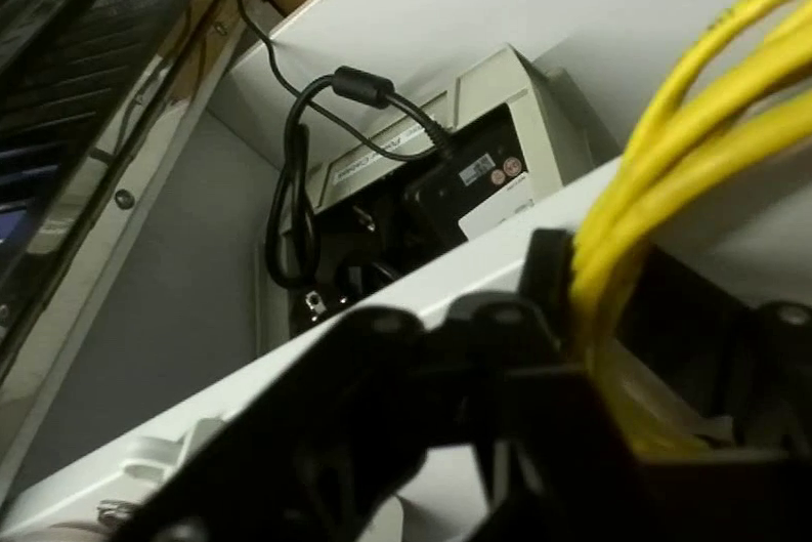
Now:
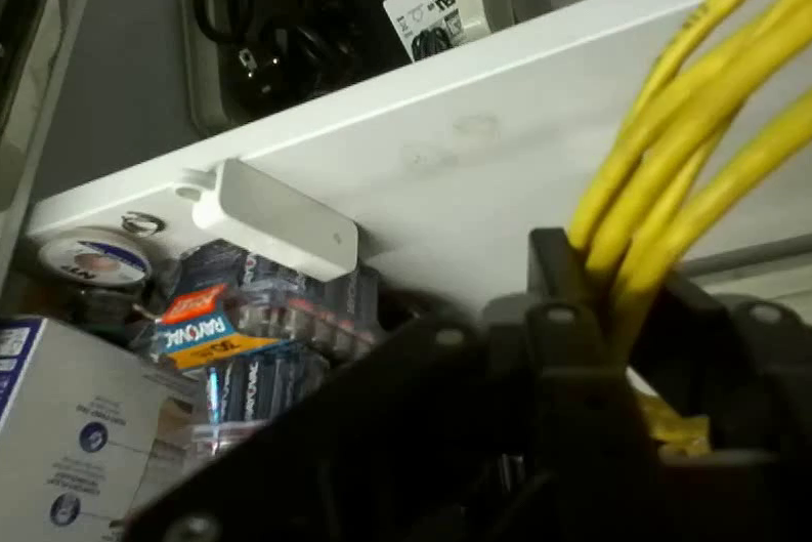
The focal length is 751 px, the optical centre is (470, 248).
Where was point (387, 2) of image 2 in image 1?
[463, 220]
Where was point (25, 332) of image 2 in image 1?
out of view
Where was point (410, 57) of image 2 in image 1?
hidden
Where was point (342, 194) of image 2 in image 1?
hidden
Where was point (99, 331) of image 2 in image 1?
out of view
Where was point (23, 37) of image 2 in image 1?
[37, 296]
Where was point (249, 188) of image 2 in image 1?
hidden
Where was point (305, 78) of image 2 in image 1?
hidden
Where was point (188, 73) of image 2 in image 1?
[257, 325]
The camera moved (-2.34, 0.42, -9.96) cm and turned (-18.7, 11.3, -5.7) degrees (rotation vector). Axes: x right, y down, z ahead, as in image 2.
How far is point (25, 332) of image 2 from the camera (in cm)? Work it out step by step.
In image 1: out of view, so can't triangulate
Depth ~ 35.1 cm
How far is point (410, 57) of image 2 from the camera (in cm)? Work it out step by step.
In image 1: hidden, so can't triangulate
Depth ~ 51.5 cm
